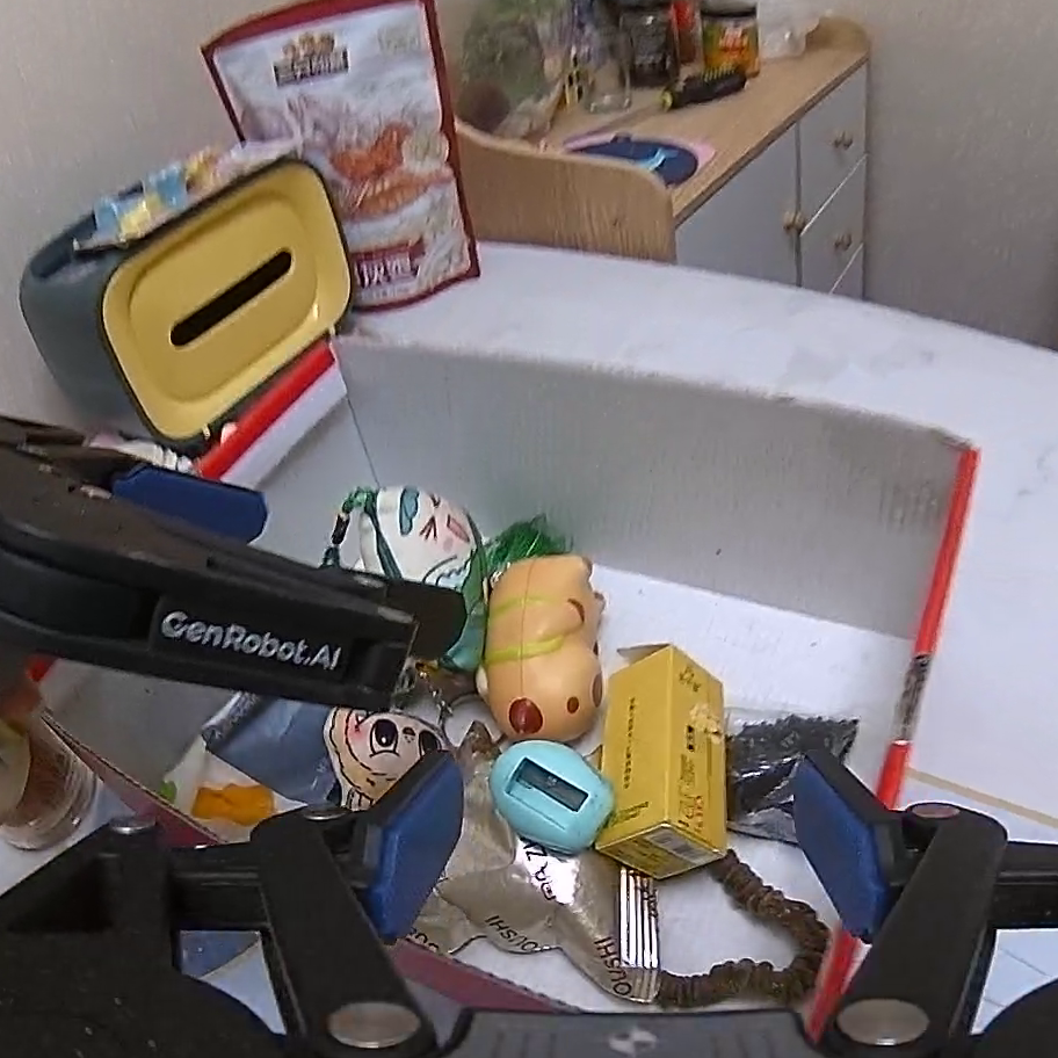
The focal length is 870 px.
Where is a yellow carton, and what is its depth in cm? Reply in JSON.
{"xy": [667, 753], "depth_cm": 26.6}
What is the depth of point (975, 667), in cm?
33.9
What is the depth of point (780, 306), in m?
0.54
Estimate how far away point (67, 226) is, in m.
0.50
